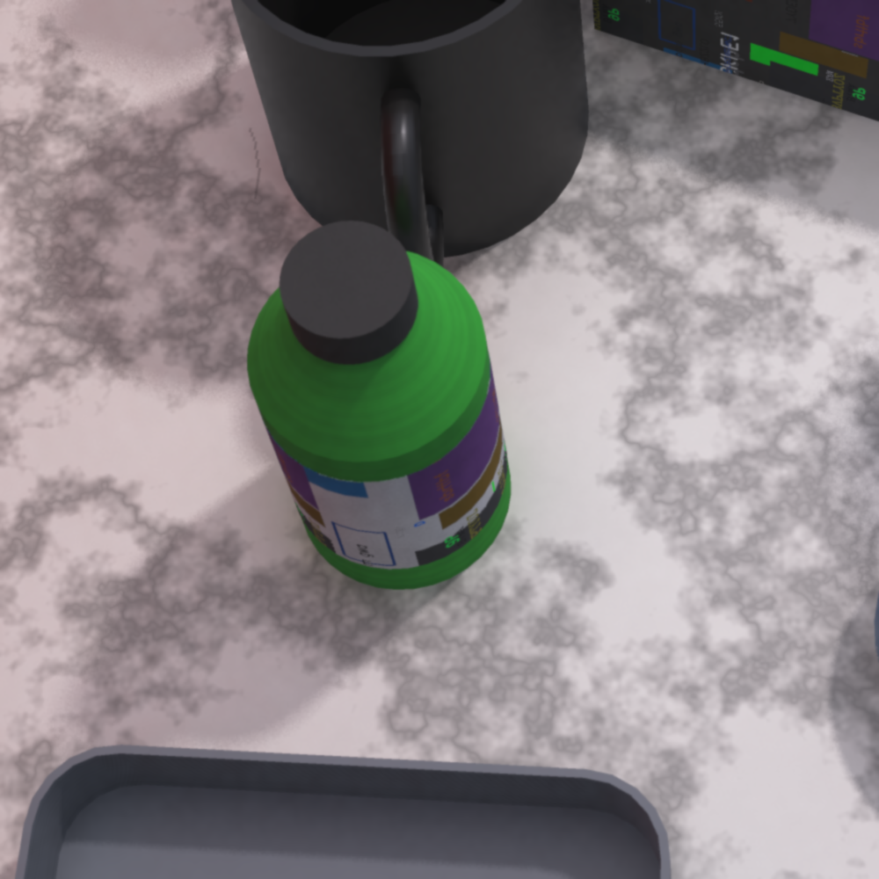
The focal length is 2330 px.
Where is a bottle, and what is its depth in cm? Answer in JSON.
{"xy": [381, 408], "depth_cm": 53.4}
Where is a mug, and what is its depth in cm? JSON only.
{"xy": [432, 95], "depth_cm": 58.3}
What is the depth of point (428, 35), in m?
0.684
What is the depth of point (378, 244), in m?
0.524
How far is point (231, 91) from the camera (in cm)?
68.7
